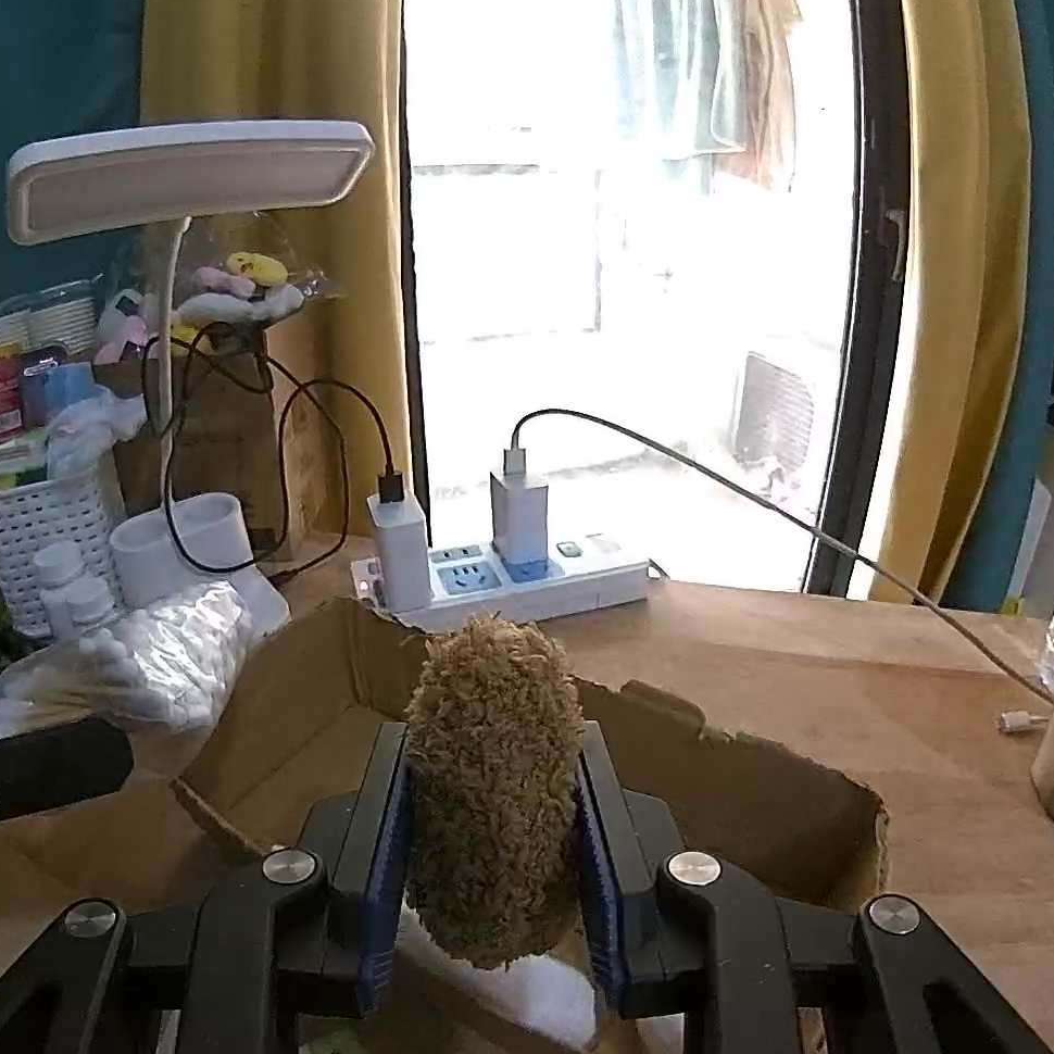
(1) Judging by the image, how wide do you think the brown plush toy is in mm? Use a full sentence.
Solution: The brown plush toy measures 25mm across.
(2) How far is the brown plush toy located at 493,719 from the cardboard box located at 312,700 in mm? Use a full sentence.
Solution: The straight-line distance between the brown plush toy located at 493,719 and the cardboard box located at 312,700 is 244mm.
